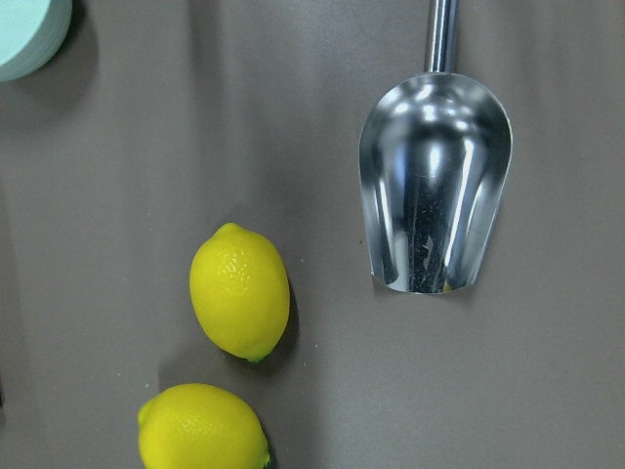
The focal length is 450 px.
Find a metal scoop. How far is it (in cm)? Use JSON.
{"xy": [437, 136], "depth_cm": 28.9}
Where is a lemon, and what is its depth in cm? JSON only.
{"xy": [196, 425], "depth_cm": 28.7}
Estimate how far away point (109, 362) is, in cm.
35.3
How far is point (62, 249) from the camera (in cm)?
36.1
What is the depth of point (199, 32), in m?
0.35
